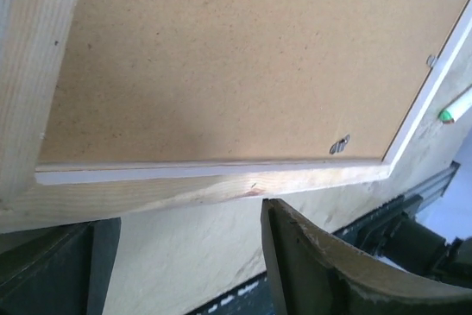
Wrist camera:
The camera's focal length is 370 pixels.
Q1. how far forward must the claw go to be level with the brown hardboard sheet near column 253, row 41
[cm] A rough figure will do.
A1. 5

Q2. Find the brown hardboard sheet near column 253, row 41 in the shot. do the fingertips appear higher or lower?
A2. lower

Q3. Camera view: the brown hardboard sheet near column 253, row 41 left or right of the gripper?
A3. right

